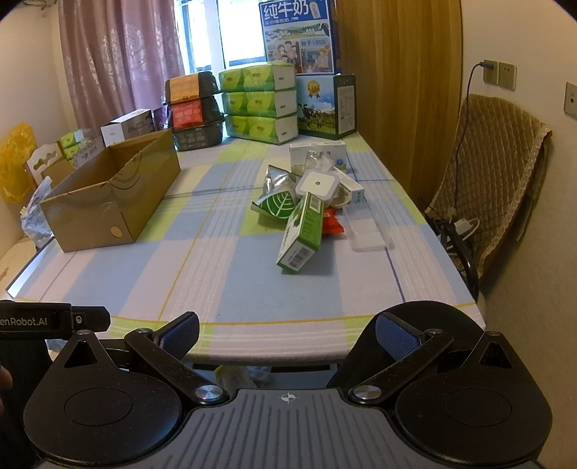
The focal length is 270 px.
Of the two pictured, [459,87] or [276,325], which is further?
[459,87]

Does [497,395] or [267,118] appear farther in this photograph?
[267,118]

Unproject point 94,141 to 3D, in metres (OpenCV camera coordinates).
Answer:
(-1.144, -0.632, 1.188)

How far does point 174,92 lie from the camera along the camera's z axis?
0.702m

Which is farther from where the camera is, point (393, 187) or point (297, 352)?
point (393, 187)

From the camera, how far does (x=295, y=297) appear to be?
0.318m

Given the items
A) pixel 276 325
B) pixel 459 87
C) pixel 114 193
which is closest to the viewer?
pixel 276 325

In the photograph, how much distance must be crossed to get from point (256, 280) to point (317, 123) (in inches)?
24.25

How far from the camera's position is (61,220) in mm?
389

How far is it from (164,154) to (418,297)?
2.020 feet

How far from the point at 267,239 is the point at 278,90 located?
1.643 ft

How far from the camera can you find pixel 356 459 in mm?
37

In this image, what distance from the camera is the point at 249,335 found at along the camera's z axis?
280 millimetres

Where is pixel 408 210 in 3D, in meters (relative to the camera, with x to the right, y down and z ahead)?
(0.217, -0.070, 0.450)

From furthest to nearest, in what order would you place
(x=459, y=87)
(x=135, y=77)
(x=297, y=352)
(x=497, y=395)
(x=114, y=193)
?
(x=135, y=77)
(x=459, y=87)
(x=114, y=193)
(x=297, y=352)
(x=497, y=395)

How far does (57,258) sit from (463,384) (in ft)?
2.184

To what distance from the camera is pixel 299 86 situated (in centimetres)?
72.7

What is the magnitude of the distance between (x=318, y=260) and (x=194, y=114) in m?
0.680

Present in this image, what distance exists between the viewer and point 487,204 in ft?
2.229

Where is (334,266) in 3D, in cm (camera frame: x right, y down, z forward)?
(6.1, 2.3, 35.4)

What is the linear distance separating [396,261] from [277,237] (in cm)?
18.2

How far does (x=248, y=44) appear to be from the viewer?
4.803 feet

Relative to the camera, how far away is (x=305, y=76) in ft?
2.276
